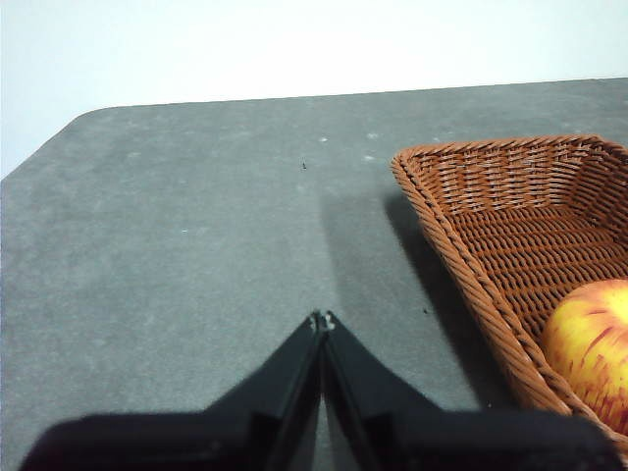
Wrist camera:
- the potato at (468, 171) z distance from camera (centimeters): No potato visible
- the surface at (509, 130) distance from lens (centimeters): 58
